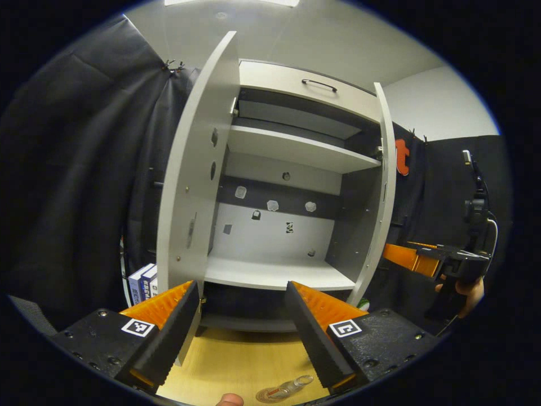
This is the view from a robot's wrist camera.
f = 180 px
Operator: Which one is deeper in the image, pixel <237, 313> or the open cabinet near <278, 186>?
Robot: the open cabinet near <278, 186>
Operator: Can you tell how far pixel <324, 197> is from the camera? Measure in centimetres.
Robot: 71.8 centimetres
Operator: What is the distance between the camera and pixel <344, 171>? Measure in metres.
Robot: 0.689 metres
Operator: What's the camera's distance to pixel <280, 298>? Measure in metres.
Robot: 0.630 metres
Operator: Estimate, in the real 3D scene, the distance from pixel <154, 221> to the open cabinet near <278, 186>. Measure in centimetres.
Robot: 54.7 centimetres
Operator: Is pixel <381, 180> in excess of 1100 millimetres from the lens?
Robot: no
